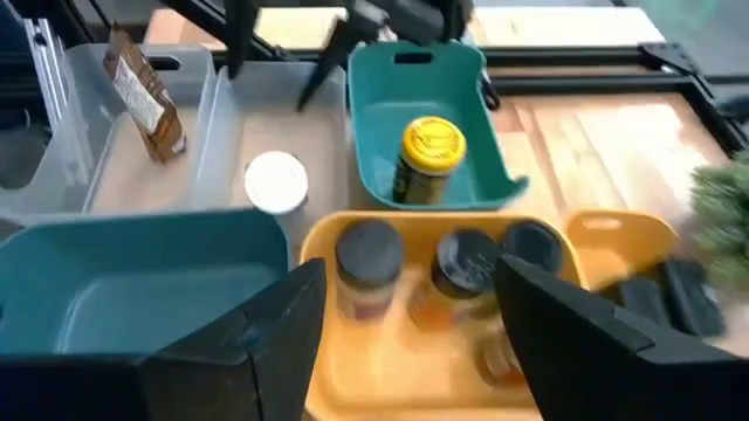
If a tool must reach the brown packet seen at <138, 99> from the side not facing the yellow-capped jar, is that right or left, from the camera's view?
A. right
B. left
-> B
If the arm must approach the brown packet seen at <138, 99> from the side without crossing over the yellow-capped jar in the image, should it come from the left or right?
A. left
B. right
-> A
